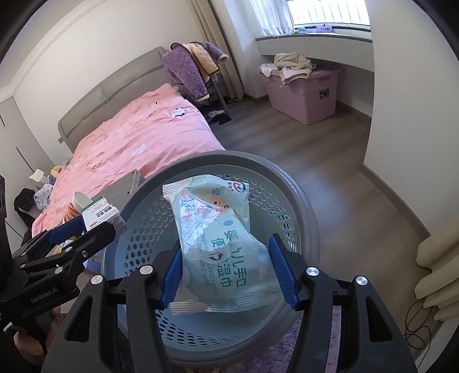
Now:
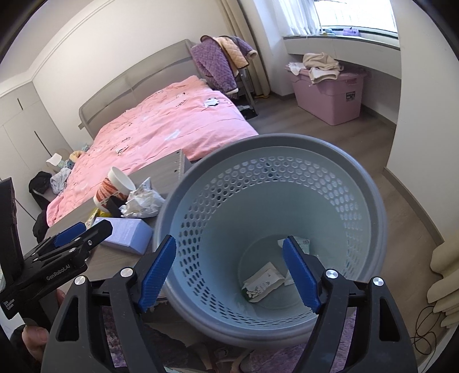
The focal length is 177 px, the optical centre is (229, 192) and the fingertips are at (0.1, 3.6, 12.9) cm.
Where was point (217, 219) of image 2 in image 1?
[165, 239]
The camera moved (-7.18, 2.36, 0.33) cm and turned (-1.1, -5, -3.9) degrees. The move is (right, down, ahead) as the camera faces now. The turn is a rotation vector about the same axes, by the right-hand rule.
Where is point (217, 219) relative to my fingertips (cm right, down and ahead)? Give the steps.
Same point in image 1: (165, 239)
Lens distortion: too large to triangulate
Depth ~ 30.8 cm
Right of the camera ~ -2.2 cm
Down from the camera ~ 4.8 cm
Offset = (right, down, depth) - fingertips = (-2.2, 4.8, 30.8) - (0.1, 3.6, 12.9) = (-2.3, 1.2, 17.9) cm
Between the fingers? no
